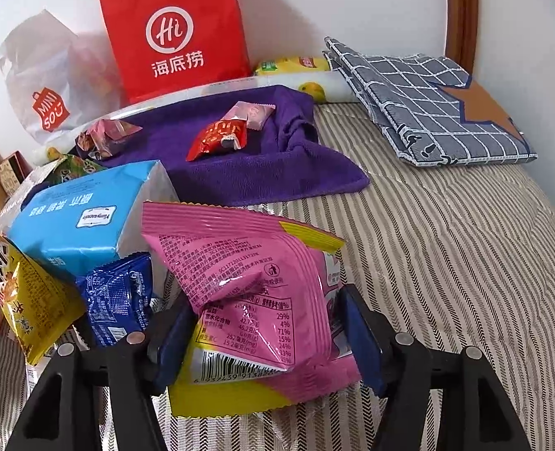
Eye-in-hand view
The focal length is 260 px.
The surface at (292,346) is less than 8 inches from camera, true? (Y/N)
Y.
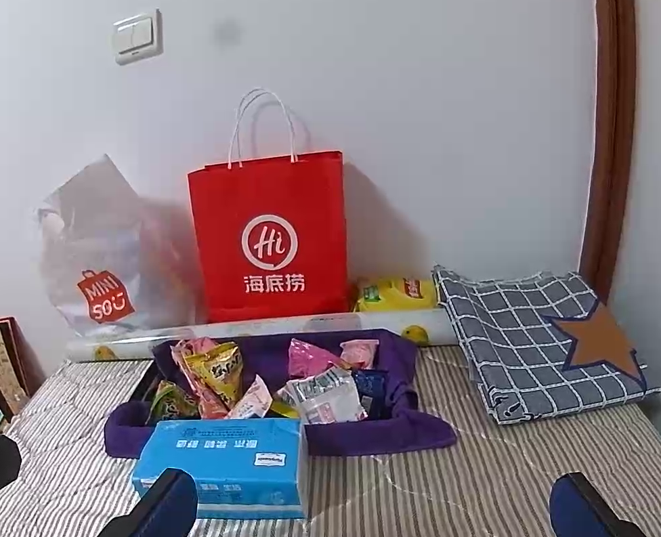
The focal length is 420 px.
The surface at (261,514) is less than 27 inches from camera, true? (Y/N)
Y.
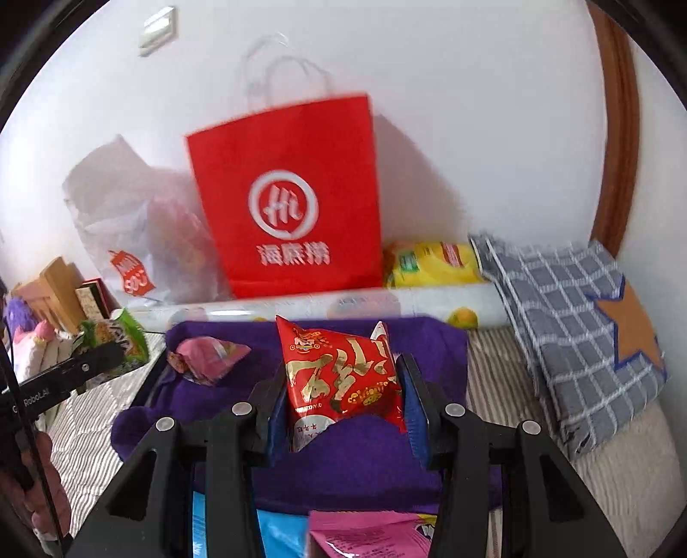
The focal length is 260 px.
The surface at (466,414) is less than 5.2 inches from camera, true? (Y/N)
Y.
